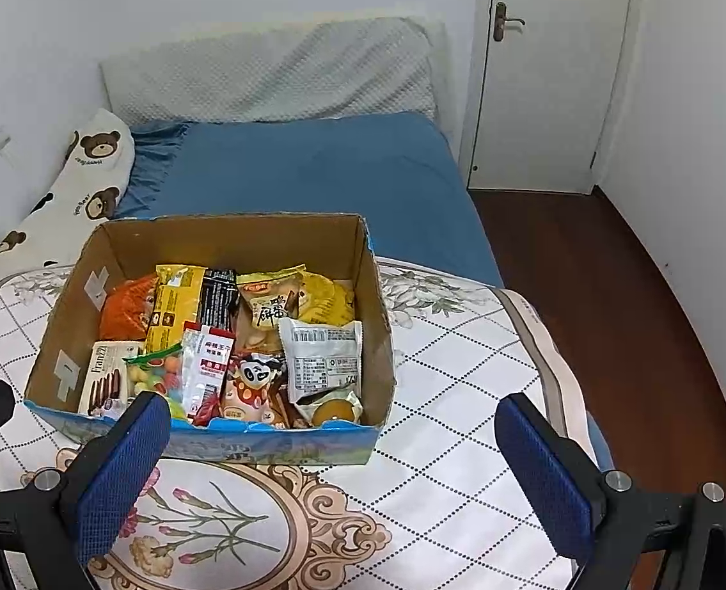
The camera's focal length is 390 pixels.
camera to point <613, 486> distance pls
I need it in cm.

6.7

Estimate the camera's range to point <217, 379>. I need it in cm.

37.1

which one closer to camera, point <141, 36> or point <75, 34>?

point <75, 34>

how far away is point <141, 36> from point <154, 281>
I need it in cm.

147.3

